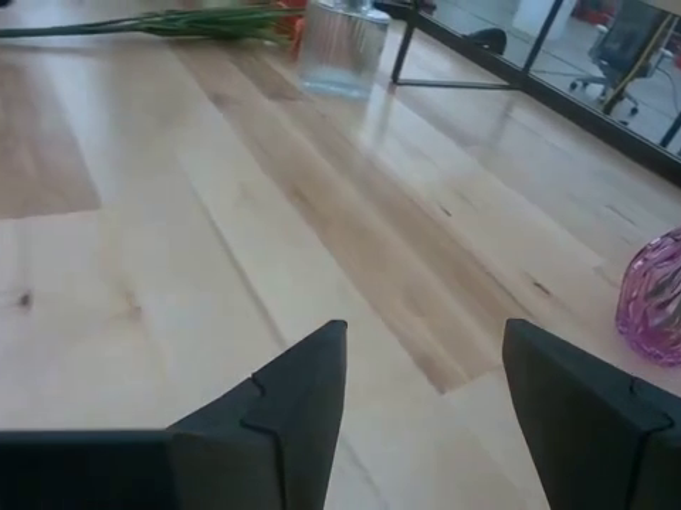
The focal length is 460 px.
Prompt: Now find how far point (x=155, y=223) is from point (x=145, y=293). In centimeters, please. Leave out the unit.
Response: 4.5

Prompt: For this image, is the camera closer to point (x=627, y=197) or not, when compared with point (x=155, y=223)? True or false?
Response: False.

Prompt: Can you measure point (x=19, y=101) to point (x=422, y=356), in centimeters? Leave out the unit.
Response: 26.3

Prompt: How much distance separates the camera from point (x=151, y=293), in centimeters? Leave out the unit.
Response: 18.6

